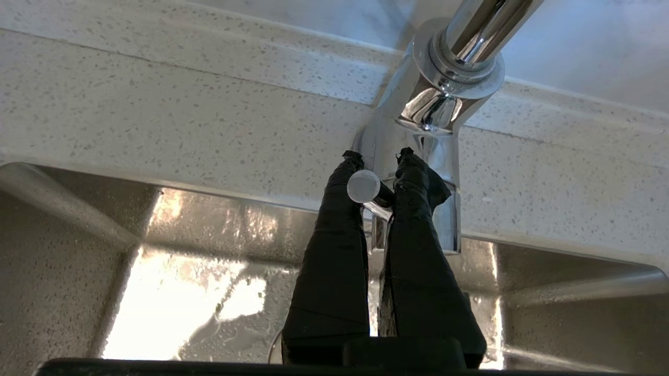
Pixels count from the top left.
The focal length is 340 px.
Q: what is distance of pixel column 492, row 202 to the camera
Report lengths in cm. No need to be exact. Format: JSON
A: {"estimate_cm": 25}
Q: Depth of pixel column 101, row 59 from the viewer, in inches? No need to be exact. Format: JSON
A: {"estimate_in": 9}
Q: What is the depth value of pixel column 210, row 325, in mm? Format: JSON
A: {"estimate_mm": 382}
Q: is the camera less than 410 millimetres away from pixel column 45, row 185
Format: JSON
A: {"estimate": true}
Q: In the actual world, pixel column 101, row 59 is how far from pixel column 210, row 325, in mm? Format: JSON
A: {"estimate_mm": 285}
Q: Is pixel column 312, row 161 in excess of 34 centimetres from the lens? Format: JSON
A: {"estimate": false}
